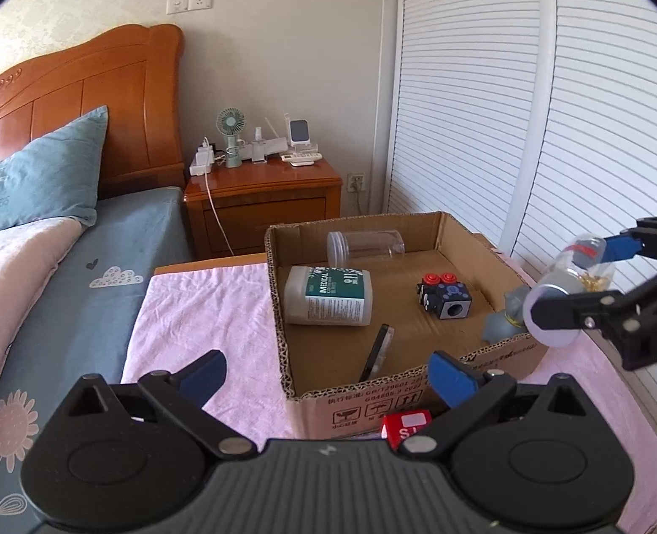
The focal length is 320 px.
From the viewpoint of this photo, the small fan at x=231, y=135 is 96.2 centimeters away.
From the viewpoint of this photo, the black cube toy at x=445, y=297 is 30.9 centimeters away.
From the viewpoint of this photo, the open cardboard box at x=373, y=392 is 19.4 centimeters away.
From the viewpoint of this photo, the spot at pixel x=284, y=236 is 38.6 centimeters away.
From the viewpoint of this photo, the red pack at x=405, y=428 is 20.1 centimeters away.
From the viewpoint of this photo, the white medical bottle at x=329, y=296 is 28.8 centimeters away.
